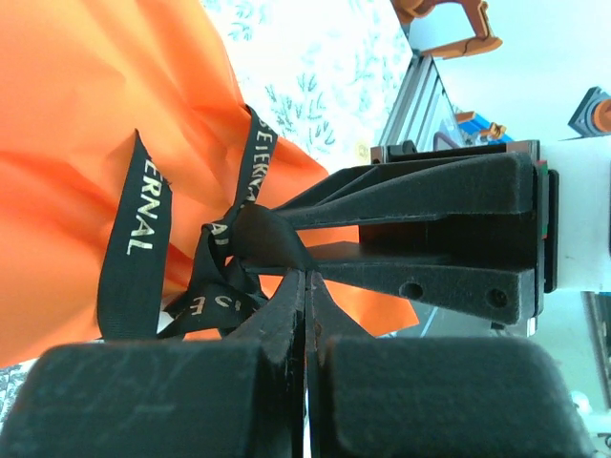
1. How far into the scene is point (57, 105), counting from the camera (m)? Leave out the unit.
0.152
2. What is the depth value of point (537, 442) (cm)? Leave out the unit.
2.8
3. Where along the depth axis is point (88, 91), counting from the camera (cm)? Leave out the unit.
15.8
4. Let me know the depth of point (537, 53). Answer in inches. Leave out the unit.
22.8
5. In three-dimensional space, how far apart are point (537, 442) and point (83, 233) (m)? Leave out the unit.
0.179
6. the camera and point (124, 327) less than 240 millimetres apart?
Yes.
